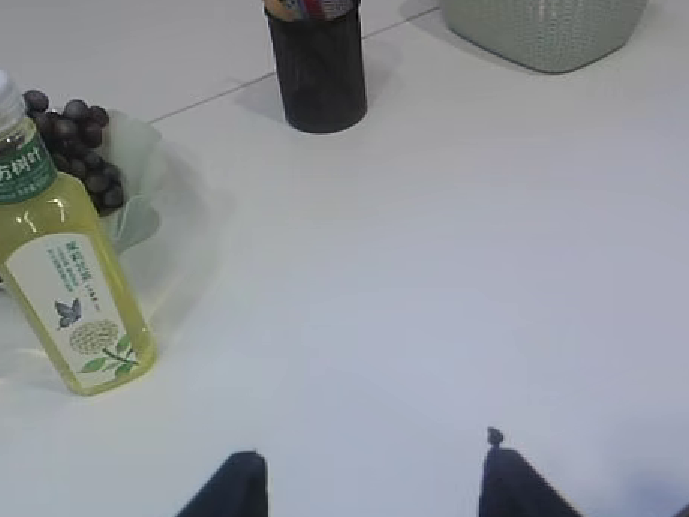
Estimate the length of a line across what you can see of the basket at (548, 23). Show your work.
Real span: about 18.6 cm
Edges: (448, 23), (635, 23)
Apparent span = 635 - 448 = 187 px
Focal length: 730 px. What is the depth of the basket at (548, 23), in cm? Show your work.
Distance from the camera = focal length * real span / apparent span = 730 * 18.6 / 187 = 72.6 cm
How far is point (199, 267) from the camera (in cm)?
56.4
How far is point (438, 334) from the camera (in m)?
0.491
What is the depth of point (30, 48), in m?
0.863
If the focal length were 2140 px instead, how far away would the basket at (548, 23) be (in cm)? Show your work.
Distance from the camera = focal length * real span / apparent span = 2140 * 18.6 / 187 = 212.9 cm
